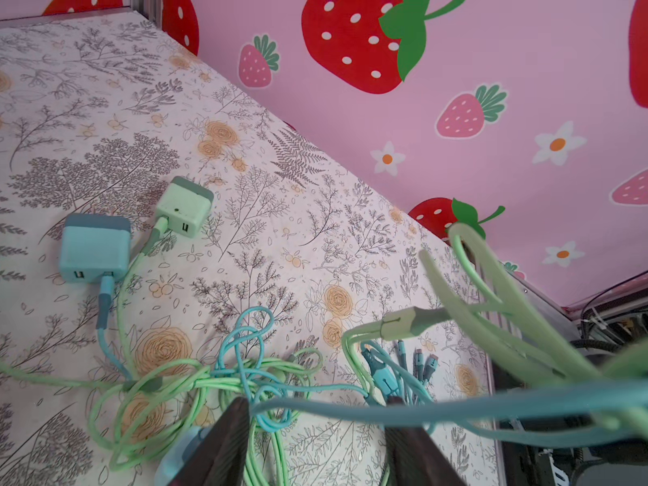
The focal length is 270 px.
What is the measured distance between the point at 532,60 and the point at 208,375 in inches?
20.35

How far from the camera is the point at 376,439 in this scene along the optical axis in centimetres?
25.4

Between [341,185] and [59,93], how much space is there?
1.161 ft

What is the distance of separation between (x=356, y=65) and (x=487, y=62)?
0.611 feet

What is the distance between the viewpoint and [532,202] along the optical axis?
492 millimetres

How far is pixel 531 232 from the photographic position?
52.6 centimetres

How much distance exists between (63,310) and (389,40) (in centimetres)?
48.4

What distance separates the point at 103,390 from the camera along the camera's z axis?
18.0 cm

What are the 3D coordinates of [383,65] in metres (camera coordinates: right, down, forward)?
(0.091, -0.256, 0.435)

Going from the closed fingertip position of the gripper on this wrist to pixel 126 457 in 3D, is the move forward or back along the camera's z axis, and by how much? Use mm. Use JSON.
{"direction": "forward", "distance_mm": 77}

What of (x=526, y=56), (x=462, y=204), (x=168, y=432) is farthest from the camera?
(x=462, y=204)

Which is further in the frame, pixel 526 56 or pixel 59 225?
pixel 526 56

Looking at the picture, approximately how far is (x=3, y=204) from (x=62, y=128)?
9.7cm

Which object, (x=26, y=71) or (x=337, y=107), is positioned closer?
(x=26, y=71)

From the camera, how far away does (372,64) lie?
43.9 centimetres

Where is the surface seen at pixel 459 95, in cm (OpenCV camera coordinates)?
(20.6, -20.9, 42.8)

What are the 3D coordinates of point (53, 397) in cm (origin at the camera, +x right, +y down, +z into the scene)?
(-17.4, 9.3, 16.7)

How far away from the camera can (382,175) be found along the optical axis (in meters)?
0.546

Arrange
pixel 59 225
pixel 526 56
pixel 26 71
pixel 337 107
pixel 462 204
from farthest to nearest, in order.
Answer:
1. pixel 462 204
2. pixel 337 107
3. pixel 526 56
4. pixel 26 71
5. pixel 59 225

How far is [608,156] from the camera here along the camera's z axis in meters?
0.419

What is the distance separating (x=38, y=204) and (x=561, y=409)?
1.100 feet

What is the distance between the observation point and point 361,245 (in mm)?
396

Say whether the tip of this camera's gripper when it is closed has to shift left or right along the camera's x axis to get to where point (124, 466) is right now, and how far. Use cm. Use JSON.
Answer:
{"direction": "left", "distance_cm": 12.5}

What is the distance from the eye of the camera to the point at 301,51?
0.458 meters

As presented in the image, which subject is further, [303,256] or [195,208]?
[303,256]

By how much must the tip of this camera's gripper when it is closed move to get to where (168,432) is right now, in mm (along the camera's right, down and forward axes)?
(-106, 69, 90)

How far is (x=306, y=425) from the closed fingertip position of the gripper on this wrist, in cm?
16.8
